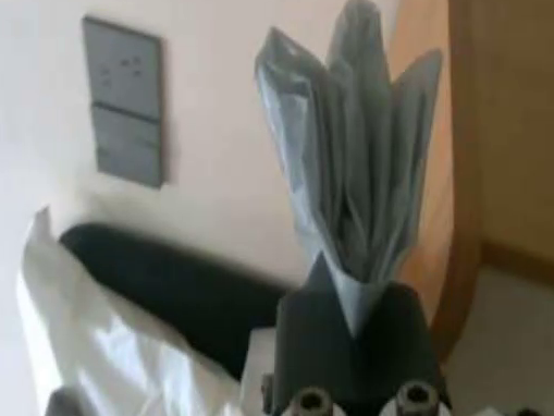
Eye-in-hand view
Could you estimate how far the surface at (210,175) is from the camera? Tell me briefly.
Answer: About 0.675 m.
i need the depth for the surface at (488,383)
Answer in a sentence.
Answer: The depth is 0.241 m.
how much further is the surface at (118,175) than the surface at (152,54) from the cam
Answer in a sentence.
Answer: Depth difference is 0.110 m.
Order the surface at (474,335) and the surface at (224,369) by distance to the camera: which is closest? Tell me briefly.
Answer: The surface at (474,335).
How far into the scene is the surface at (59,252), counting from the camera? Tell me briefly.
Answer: Roughly 0.723 m.
